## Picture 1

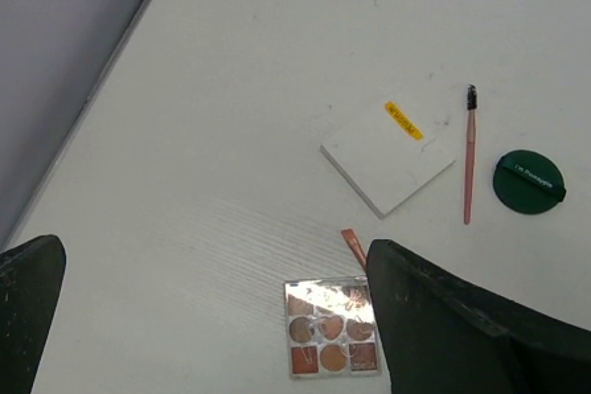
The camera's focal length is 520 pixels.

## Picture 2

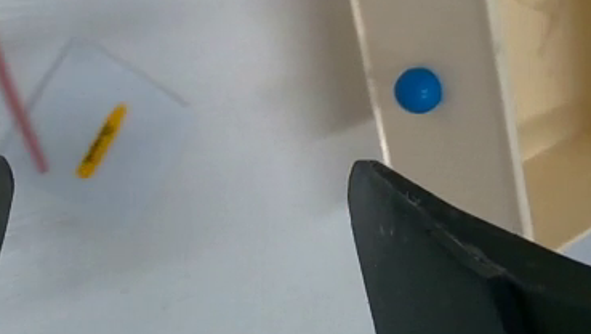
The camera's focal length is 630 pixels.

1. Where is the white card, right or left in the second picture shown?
Left
